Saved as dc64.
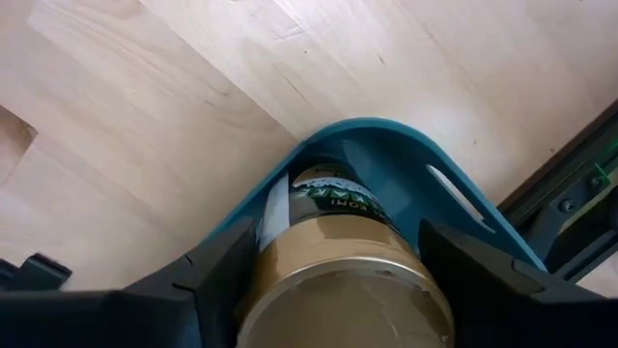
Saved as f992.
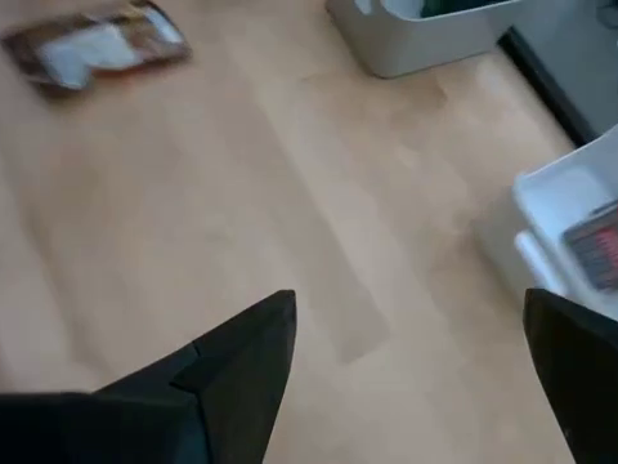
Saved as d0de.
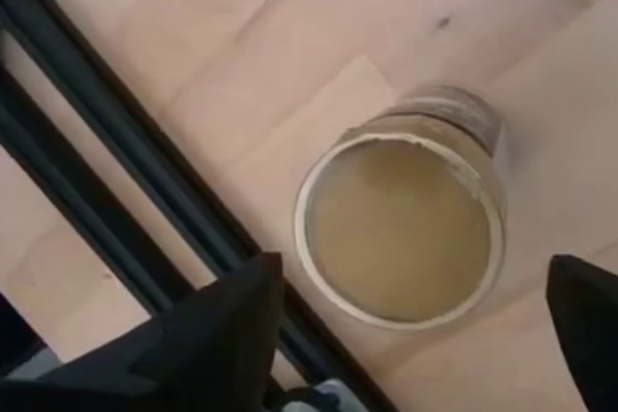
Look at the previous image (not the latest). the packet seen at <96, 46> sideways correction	23.6 cm to the left
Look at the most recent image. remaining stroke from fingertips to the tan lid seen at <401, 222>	3.5 cm
